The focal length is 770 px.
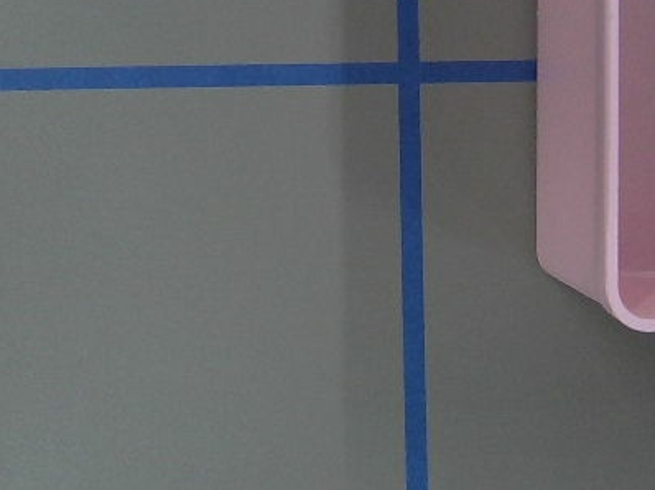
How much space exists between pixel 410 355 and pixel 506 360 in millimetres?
45

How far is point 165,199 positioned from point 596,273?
0.188 m

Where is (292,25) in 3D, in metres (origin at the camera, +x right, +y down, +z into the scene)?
(-0.016, -0.100, 0.346)

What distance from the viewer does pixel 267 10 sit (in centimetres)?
34.5

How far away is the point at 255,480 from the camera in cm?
35.6

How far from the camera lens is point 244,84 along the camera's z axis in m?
0.346

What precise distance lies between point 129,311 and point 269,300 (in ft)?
0.210

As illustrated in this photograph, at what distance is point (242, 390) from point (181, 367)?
0.098 feet

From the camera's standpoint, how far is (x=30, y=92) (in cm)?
34.2

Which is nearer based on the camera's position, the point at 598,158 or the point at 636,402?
the point at 598,158

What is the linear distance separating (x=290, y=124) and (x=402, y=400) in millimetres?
138

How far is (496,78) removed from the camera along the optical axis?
1.152ft

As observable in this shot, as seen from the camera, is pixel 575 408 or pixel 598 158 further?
pixel 575 408

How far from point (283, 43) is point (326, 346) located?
0.140 meters

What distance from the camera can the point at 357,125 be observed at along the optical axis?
350 millimetres

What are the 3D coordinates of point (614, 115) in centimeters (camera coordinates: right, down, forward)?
(9.5, -4.3, 25.5)

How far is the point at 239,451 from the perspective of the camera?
355mm

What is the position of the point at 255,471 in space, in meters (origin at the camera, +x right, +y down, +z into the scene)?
(-0.033, 0.104, 0.356)

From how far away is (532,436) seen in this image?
0.361 metres

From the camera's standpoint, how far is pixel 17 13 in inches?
13.38
